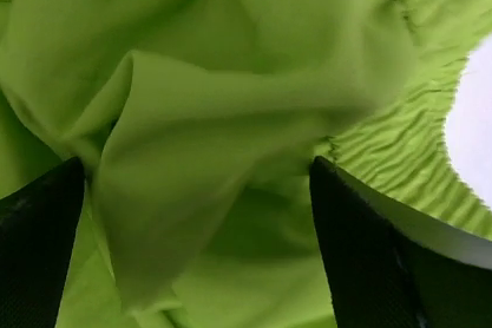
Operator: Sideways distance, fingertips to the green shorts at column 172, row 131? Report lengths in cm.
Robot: 0.5 to the left
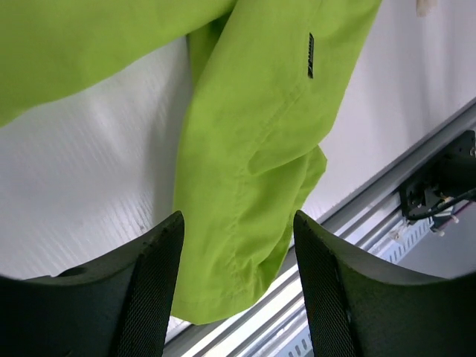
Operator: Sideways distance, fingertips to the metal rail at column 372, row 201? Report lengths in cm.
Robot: 17.8 to the right
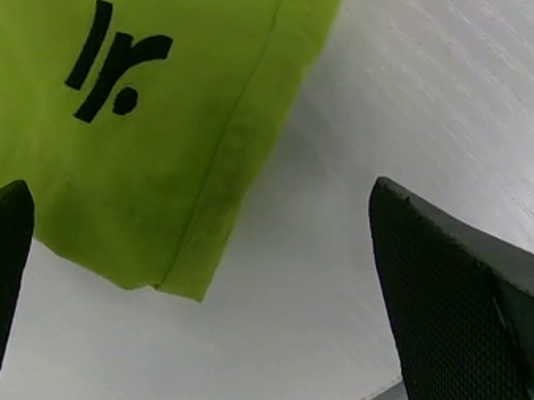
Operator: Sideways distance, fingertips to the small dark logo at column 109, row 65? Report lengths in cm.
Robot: 2.2 to the left
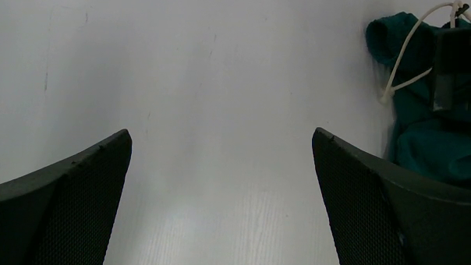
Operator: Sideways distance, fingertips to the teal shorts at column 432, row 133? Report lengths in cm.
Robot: 30.2 to the right
